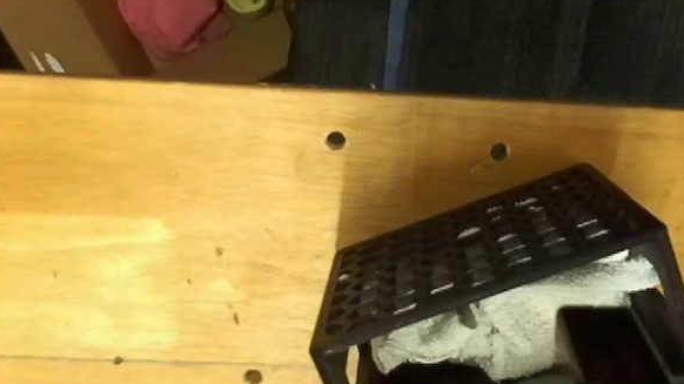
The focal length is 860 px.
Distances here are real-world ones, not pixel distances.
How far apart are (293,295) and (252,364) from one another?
4.4cm

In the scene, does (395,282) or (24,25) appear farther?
(24,25)

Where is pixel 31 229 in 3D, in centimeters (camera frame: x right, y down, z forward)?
(-15.1, 1.9, 44.4)

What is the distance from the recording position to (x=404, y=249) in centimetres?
38.1

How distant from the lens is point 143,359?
455 millimetres

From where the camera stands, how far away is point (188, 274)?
1.455 feet

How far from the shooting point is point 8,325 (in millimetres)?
456

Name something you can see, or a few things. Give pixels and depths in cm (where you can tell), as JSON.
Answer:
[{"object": "basket", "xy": [496, 254], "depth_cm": 32.5}, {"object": "towel", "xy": [514, 327]}]

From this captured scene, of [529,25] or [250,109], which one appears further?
[529,25]

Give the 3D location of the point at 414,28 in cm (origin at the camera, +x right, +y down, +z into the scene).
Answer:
(10.7, -23.6, 126.4)

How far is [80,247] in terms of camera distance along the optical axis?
0.444 meters

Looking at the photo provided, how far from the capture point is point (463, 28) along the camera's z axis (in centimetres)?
125.8

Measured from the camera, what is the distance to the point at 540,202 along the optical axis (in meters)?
0.375

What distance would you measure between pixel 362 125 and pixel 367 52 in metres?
0.874

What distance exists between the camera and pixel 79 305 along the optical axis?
1.480 feet

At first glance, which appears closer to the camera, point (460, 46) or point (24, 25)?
point (24, 25)

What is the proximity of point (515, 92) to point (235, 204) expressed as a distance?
2.991 feet

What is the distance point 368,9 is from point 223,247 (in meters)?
0.877
